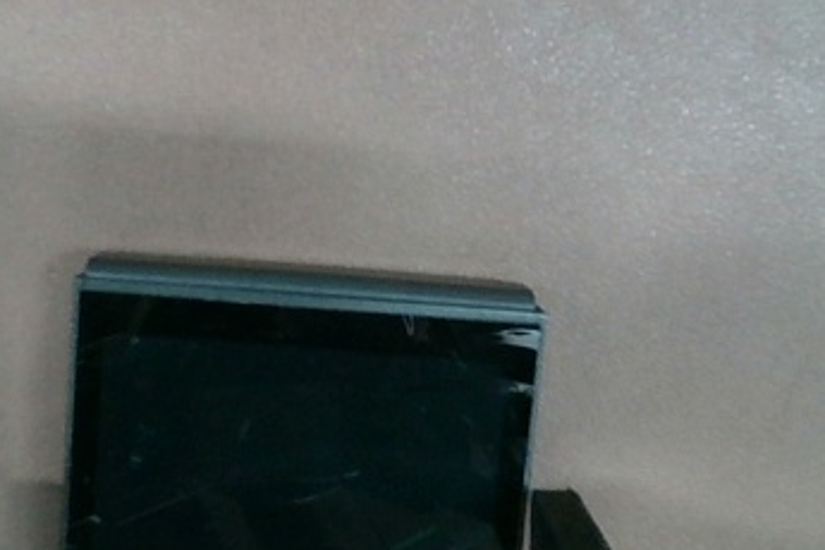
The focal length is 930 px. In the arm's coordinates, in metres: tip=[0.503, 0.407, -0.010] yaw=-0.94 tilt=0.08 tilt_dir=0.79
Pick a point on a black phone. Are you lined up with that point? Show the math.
Black phone: at (302, 484)
Going straight down, the gripper lands at: (258, 510)
Error right in the picture ≈ 0.009 m
Error up in the picture ≈ 0.014 m
Picture right, in the arm's axes = (cos(yaw), sin(yaw)) = (cos(-0.94), sin(-0.94)) = (0.590, -0.808)
Picture up, in the arm's axes = (-sin(yaw), cos(yaw)) = (0.808, 0.590)
Move = error right * picture right + error up * picture up = 0.009 * (0.590, -0.808) + 0.014 * (0.808, 0.590) = (0.017, 0.001) m
Goal = tip + move = (0.503, 0.407) + (0.017, 0.001) = (0.520, 0.408) m
Length of the move = sqrt(0.017^2 + 0.001^2) = 0.017 m
Lined up (within 0.02 m)? 0.017 < 0.02, so yes
